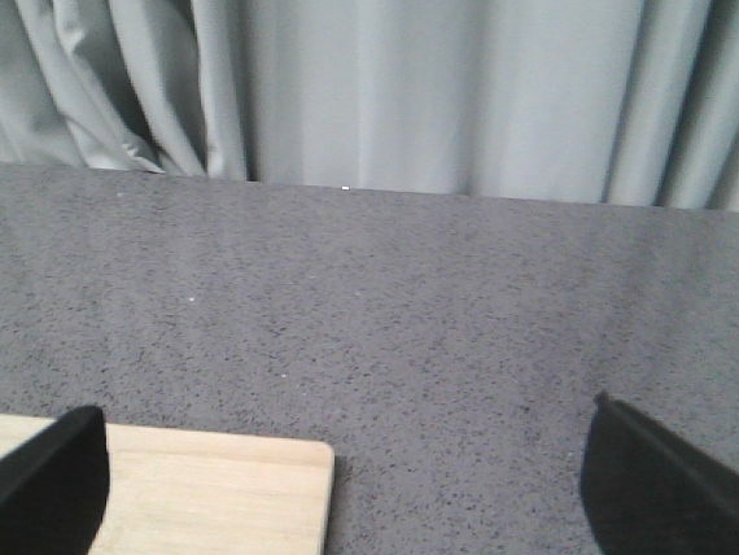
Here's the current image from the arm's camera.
The depth at the spot at pixel <571, 270> is 524 mm.
The camera sees the spot at pixel <690, 171> at a depth of 594 mm.
The spot at pixel <305, 444> lies at roughly 354 mm from the camera.
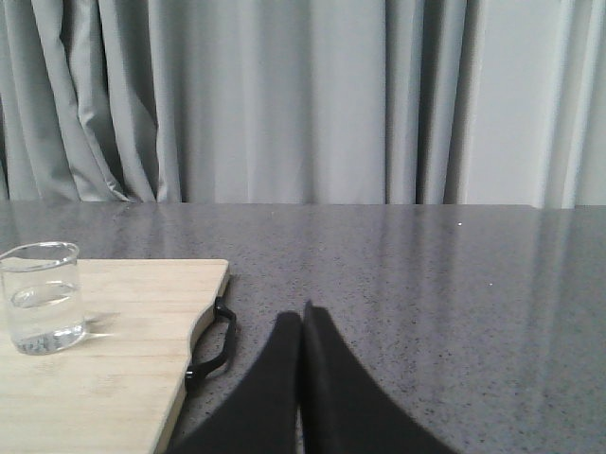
The depth at the spot at pixel <578, 172> is 750 mm.
The camera sees the spot at pixel <217, 97> at a depth of 768 mm.
The spot at pixel <181, 69> lies at roughly 746 mm from the camera.
